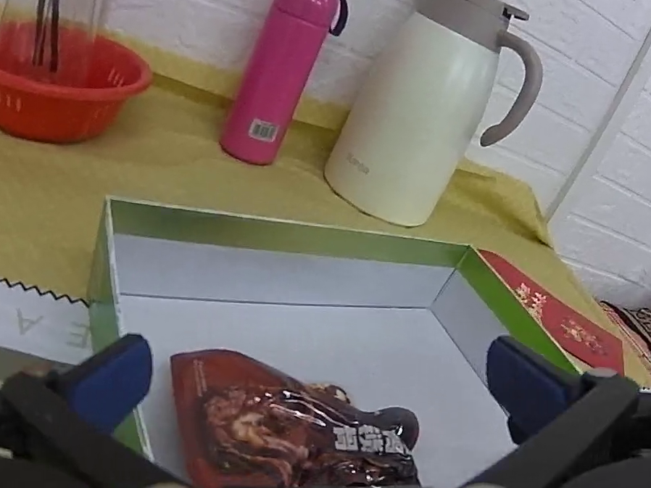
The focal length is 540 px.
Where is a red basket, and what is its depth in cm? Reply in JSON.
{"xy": [27, 108], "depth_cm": 38.3}
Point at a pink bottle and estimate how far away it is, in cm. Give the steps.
Pixel: (305, 6)
Opposite edges: (251, 55), (307, 80)
Size in pixels = √((307 − 251)² + (80 − 55)²) = 61 px
True size ≈ 6.1 cm
Distance = focal length × true size ÷ size in pixels = 540 × 6.1 ÷ 61 = 54.0 cm
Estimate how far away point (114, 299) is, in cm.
21.5
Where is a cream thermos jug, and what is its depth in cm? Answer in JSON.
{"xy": [418, 108], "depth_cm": 52.9}
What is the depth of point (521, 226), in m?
0.721
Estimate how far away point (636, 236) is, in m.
0.853
